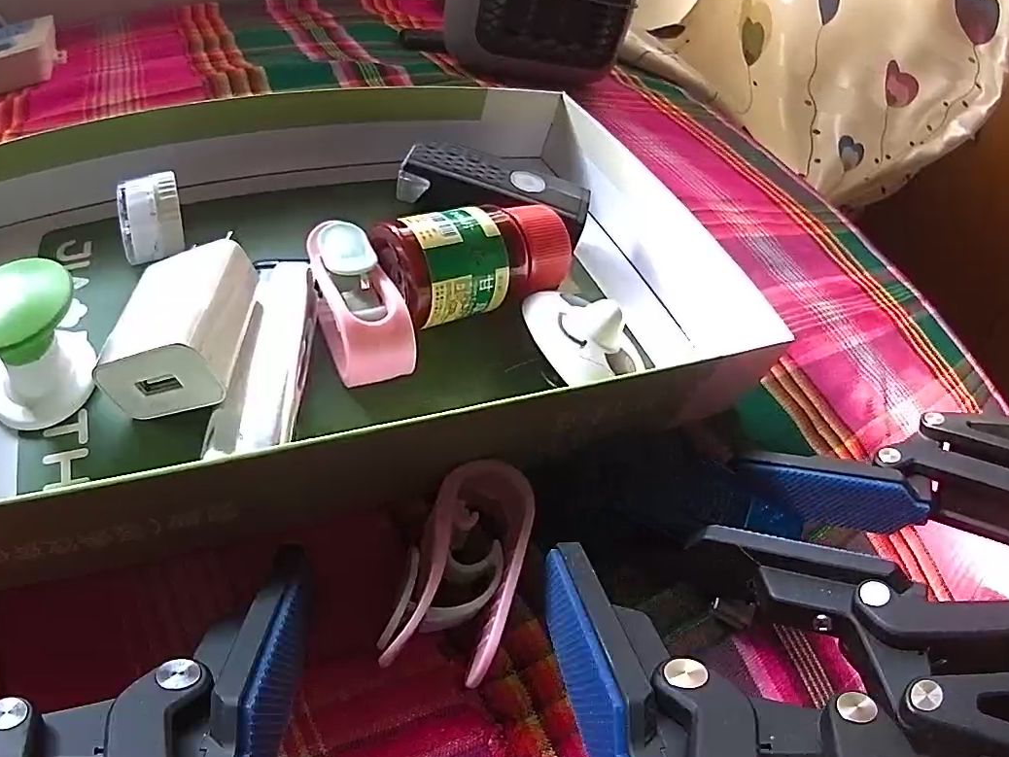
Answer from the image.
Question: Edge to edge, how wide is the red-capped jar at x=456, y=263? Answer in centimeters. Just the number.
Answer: 3.0

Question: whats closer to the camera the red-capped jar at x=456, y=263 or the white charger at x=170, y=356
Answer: white charger

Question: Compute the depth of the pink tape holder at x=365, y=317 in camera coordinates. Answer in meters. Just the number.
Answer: 0.146

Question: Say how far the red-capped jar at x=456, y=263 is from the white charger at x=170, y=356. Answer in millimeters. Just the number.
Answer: 76

